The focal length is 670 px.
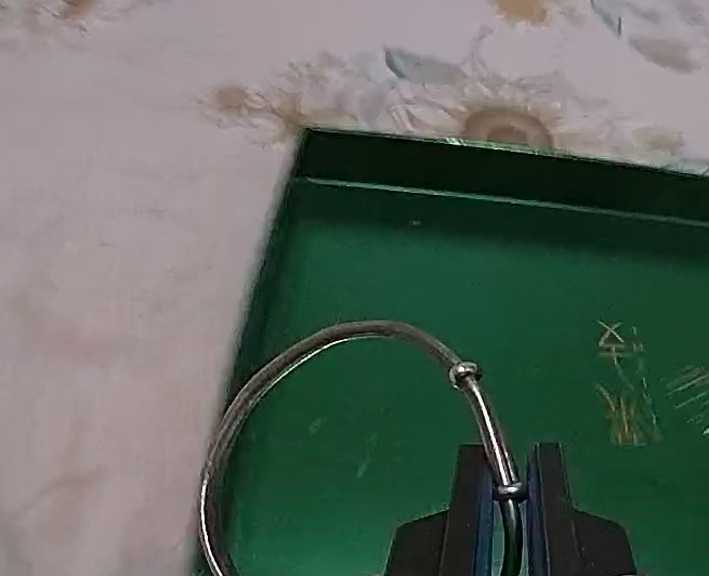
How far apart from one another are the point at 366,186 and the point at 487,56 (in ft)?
0.523

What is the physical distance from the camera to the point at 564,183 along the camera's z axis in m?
0.320

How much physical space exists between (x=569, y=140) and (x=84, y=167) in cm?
26.8

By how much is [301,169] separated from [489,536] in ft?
0.830

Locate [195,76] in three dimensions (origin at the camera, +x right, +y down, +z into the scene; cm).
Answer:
(-10.3, -12.9, 39.4)

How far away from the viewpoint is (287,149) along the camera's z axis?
34.8 centimetres

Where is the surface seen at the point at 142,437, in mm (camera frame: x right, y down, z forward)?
(-81, 55, 237)

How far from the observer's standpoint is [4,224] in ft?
1.009

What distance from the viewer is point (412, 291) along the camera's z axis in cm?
29.0

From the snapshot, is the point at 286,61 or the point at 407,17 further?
the point at 407,17

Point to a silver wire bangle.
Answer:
[320,374]

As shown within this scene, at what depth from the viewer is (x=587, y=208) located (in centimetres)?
32.6

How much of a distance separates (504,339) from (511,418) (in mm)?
38

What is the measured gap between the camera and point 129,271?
0.949 feet

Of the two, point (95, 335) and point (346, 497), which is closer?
point (346, 497)

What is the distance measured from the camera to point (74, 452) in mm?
231

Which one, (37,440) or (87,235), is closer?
(37,440)

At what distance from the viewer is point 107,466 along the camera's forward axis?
9.01 inches
